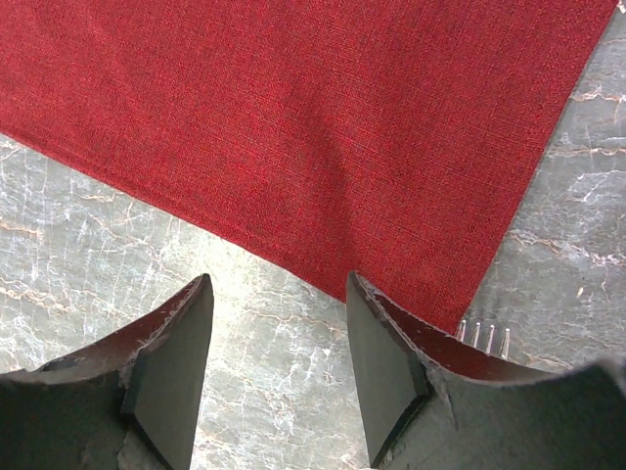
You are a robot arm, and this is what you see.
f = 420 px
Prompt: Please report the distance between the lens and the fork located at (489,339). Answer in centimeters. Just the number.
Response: 18.1

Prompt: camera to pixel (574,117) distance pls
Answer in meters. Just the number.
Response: 0.173

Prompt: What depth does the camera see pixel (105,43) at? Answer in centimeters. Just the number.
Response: 21.5

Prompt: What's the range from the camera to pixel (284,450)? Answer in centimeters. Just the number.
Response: 20.2

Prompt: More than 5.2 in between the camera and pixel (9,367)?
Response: Yes

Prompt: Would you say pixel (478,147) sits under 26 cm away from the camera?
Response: Yes

